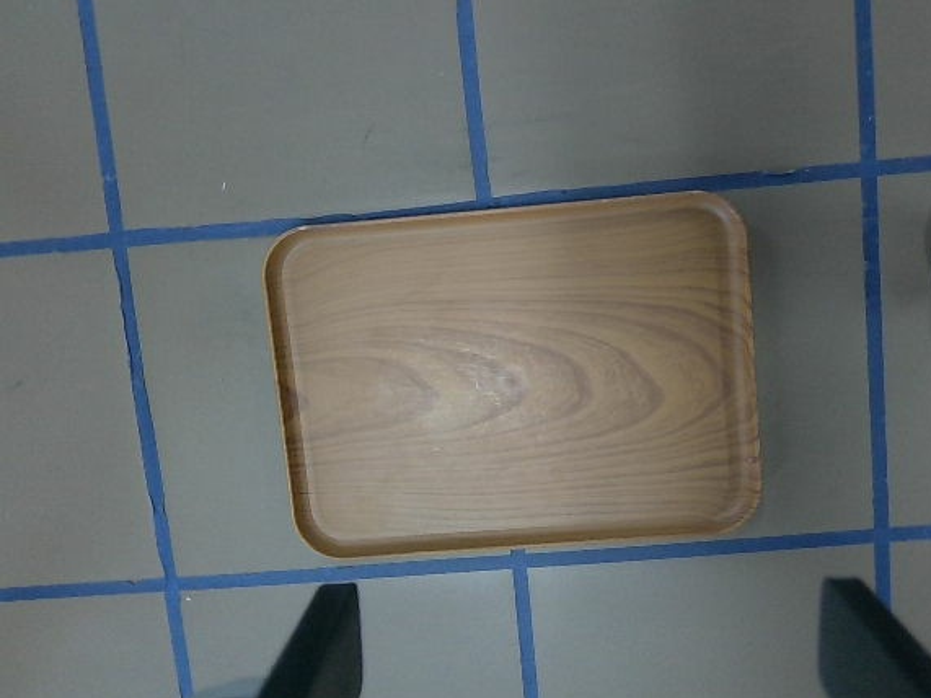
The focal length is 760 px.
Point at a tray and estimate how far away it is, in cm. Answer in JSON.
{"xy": [514, 377], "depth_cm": 49.8}
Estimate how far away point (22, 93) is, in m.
0.49
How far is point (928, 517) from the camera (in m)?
0.50
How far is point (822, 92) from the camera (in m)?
0.47
